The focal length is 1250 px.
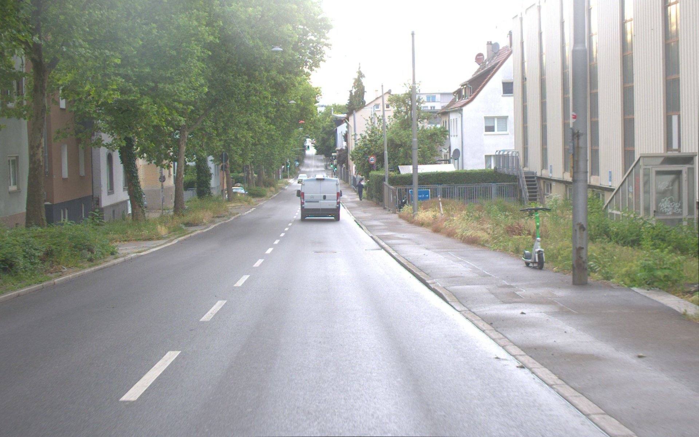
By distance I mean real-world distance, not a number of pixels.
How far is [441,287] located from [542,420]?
38.8 feet

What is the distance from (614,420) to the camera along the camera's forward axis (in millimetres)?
8479

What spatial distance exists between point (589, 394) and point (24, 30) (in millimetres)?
16576

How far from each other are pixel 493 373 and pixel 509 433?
9.70ft

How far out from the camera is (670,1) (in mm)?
41601

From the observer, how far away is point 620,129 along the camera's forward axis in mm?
49306

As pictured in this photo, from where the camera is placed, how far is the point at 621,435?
314 inches

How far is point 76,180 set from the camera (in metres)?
56.6

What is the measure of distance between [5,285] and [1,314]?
138 inches

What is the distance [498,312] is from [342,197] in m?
47.5

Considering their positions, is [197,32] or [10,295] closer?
[10,295]

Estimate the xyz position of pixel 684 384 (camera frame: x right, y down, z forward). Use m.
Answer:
(2.69, 1.35, 9.97)

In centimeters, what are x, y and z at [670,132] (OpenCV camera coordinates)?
(1089, -272, 4206)

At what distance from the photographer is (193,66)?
41568mm

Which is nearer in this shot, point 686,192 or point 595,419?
point 595,419

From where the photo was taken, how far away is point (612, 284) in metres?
18.8

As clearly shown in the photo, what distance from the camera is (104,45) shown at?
1227 inches

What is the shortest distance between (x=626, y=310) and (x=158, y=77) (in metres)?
30.5

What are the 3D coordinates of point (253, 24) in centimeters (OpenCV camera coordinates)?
(-405, -813, 5399)

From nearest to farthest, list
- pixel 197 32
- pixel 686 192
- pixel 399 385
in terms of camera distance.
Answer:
pixel 399 385 < pixel 686 192 < pixel 197 32

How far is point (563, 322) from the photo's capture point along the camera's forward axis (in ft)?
47.8

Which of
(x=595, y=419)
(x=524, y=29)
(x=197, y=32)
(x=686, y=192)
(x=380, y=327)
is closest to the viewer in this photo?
(x=595, y=419)

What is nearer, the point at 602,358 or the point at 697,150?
the point at 602,358
